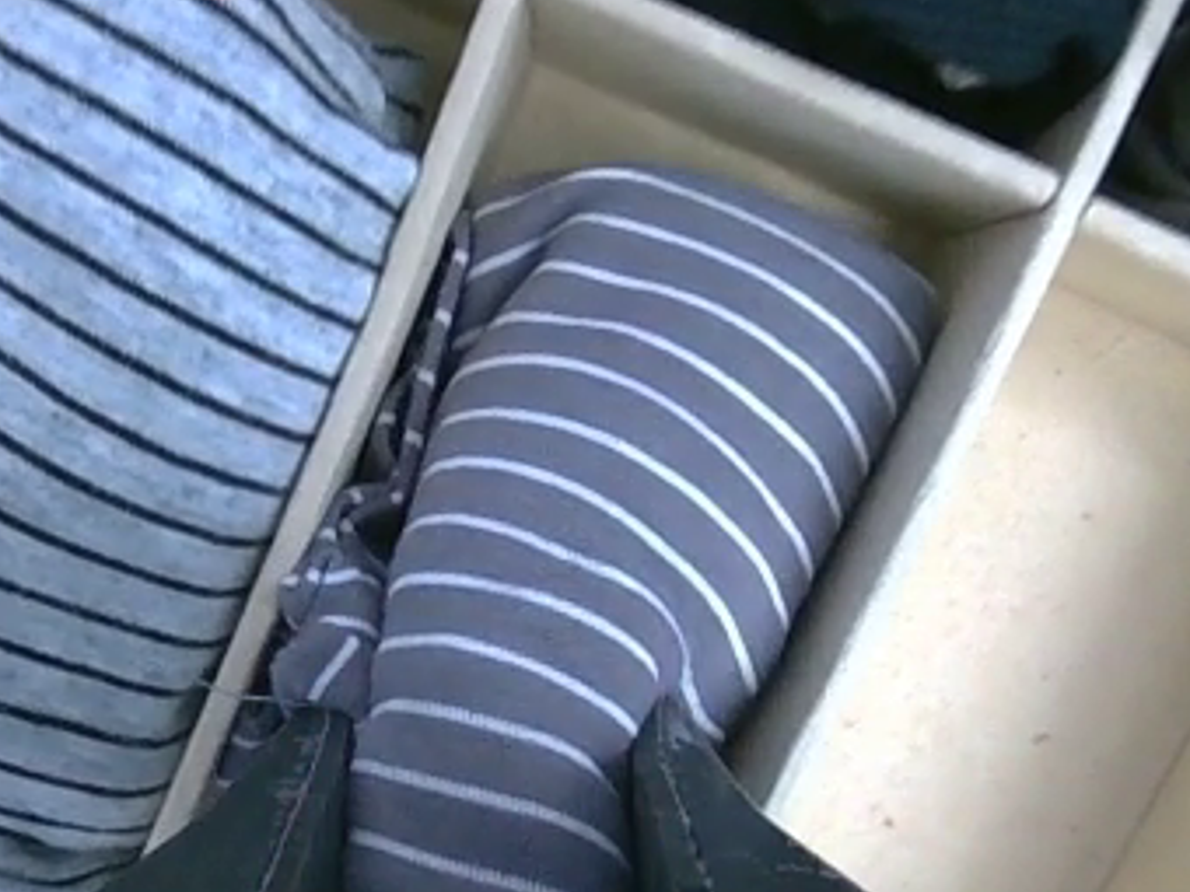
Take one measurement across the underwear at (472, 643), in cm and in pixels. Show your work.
Real span ≈ 4.6 cm
Endpoints: (291, 577), (718, 733)
Span in the image = √((718 − 291)² + (733 − 577)²) = 455 px
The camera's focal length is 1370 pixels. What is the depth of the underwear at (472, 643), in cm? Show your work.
Distance from the camera = focal length × real span / span in the image = 1370 × 4.6 / 455 = 13.9 cm
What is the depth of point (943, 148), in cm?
12.9
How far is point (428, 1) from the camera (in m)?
0.152
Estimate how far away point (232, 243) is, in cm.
12.4
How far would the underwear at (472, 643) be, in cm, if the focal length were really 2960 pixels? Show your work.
Distance from the camera = focal length × real span / span in the image = 2960 × 4.6 / 455 = 29.9 cm
